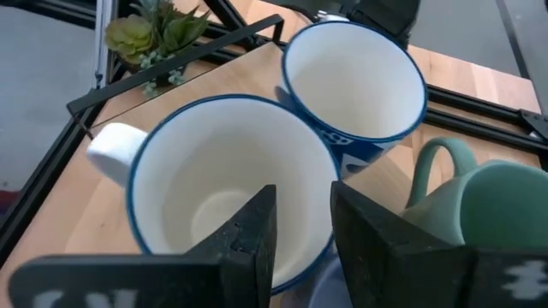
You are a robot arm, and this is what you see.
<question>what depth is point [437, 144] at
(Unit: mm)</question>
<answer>Estimated at 187 millimetres.</answer>
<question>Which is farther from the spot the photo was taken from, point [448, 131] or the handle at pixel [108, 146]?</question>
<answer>Point [448, 131] is more distant.</answer>
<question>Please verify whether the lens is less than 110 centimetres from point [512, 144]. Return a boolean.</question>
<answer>True</answer>
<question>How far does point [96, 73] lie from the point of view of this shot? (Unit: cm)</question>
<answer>I'd estimate 40.1 centimetres.</answer>
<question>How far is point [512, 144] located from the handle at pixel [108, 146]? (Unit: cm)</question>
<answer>Straight line: 61.0 centimetres.</answer>
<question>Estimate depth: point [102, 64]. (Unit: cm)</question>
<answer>40.1 centimetres.</answer>
